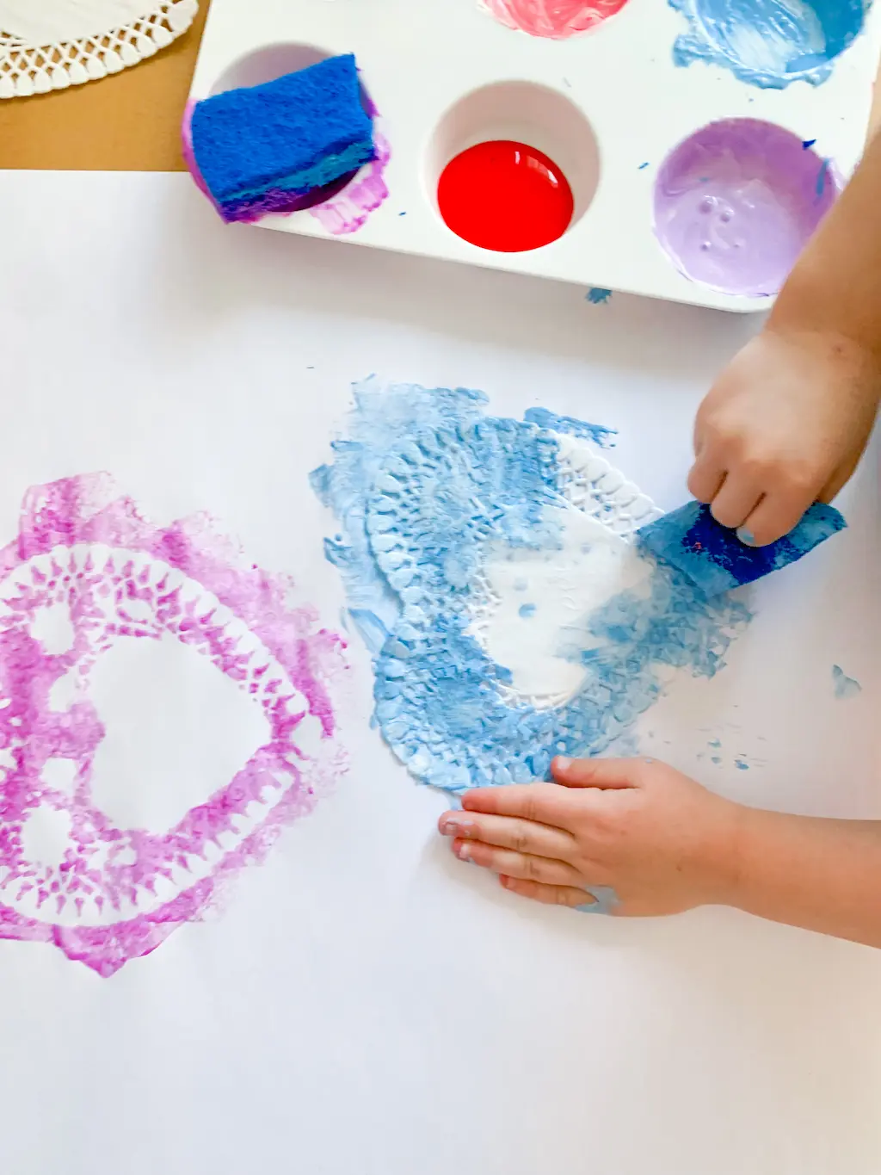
**What's the distance from my viewpoint to point (x=314, y=247)?
Options: 126 cm | 62 cm**
62 cm

**Range to point (x=767, y=948)?
Options: 55 cm | 77 cm**
55 cm

**Camera distance of the blue sponge square seen at (x=726, y=549)?
Options: 56 cm | 40 cm | 28 cm**
56 cm

